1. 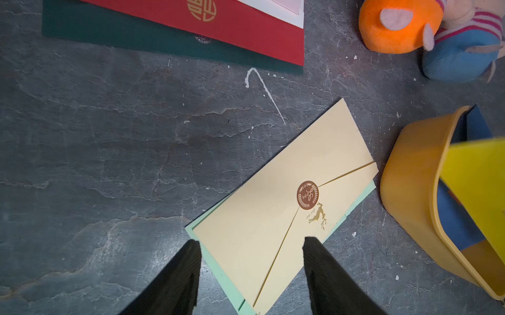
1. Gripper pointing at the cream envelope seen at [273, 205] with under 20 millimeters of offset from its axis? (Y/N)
N
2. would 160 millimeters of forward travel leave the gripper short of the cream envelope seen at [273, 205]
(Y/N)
N
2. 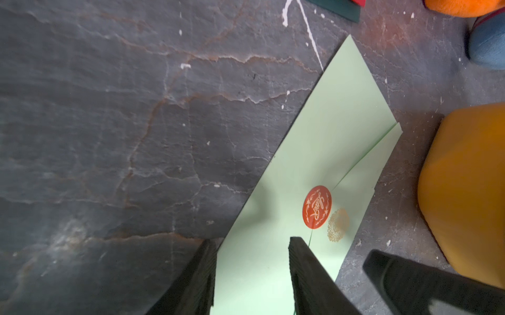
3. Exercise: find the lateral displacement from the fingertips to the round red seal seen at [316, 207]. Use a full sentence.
Seen from the wrist camera, the round red seal seen at [316, 207] is offset from the fingertips by 48 millimeters to the right.
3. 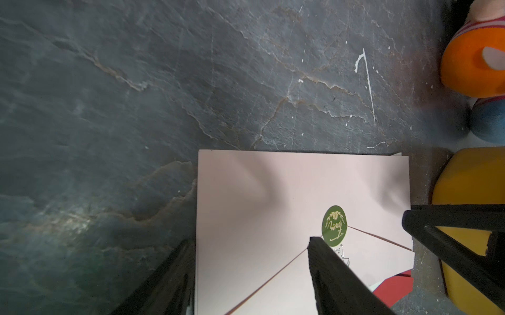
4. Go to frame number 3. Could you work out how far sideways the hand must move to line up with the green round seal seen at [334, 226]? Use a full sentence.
For the fingers to line up with the green round seal seen at [334, 226], the hand should shift 70 millimeters to the right.
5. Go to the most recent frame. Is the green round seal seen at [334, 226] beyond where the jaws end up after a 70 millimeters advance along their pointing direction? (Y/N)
N
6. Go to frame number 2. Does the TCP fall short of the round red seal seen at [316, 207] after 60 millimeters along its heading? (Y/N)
N
